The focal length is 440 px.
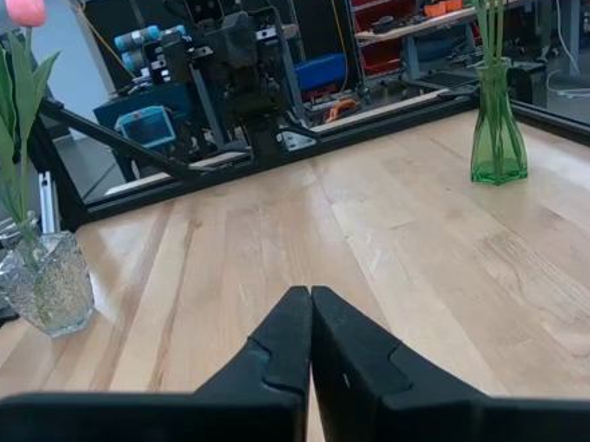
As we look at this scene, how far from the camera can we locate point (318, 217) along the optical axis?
53.0 centimetres

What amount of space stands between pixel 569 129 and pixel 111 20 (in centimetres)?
512.6

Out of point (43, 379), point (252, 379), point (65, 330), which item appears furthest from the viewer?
point (65, 330)

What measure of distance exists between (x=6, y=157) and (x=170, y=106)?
8.564ft

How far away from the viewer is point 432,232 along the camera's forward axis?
438mm

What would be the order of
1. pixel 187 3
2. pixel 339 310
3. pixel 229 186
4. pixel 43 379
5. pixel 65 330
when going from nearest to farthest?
1. pixel 339 310
2. pixel 43 379
3. pixel 65 330
4. pixel 187 3
5. pixel 229 186

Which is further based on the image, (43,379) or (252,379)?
(43,379)

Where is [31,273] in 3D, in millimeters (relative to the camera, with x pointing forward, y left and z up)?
(397, 251, -50)

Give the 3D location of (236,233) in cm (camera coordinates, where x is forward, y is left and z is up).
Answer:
(55.1, 7.5, -1.6)

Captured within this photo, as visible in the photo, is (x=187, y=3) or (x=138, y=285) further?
(x=187, y=3)

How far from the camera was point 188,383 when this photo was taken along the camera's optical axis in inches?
13.09

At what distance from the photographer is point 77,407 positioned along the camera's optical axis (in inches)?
1.30

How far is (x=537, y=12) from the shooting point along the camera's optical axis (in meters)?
3.93

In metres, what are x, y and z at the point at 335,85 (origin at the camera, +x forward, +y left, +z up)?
(4.825, -0.441, 1.494)

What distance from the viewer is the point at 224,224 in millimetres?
587

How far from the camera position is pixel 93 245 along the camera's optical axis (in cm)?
64.4

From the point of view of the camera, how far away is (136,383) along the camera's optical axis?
347 millimetres

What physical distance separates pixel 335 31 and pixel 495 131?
475.0 cm

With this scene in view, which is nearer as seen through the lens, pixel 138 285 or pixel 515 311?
pixel 515 311

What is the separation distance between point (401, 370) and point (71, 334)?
1.503 ft

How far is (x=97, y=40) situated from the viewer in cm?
447.5

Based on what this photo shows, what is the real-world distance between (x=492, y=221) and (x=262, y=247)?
0.792 ft

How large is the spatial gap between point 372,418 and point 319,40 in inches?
204.04
